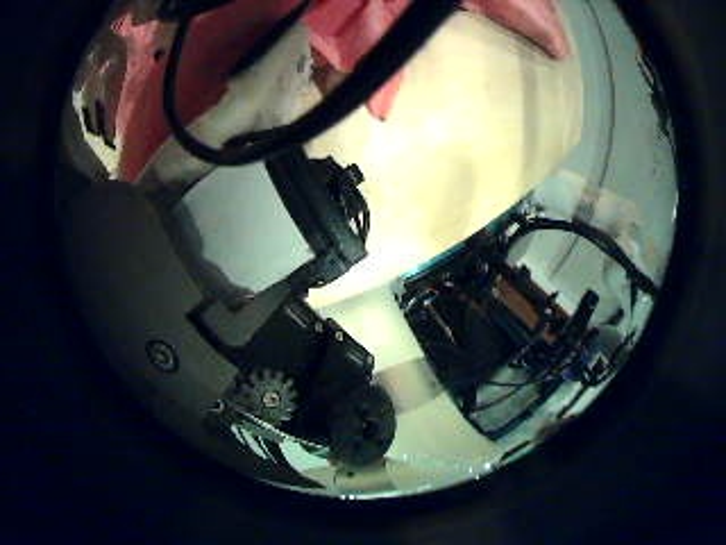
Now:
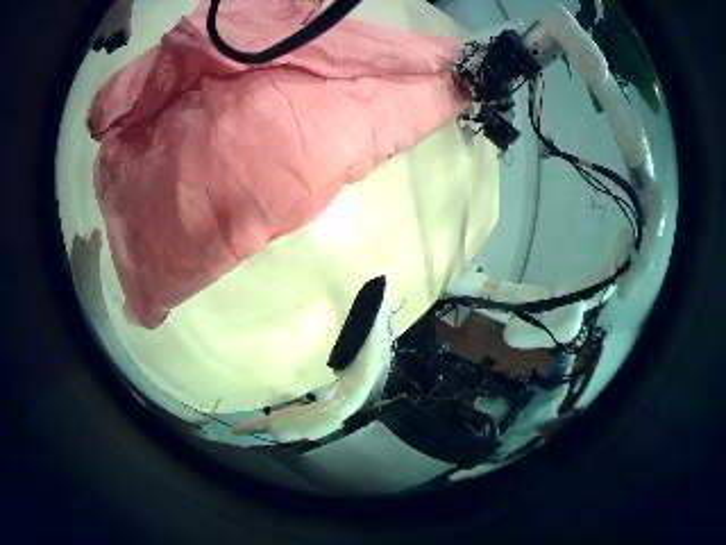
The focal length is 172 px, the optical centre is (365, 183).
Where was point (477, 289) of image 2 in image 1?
[572, 193]
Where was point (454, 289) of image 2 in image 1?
[542, 192]
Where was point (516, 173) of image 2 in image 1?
[590, 110]
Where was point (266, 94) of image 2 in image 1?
out of view
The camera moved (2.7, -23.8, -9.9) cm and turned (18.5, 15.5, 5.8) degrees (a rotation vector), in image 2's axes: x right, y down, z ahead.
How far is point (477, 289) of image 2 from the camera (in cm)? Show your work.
Same point in image 1: (572, 193)
Lens distortion: too large to triangulate
Estimated depth ≈ 37.5 cm
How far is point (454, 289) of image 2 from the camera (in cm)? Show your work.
Same point in image 1: (542, 192)
Lens distortion: too large to triangulate
Estimated depth ≈ 42.6 cm
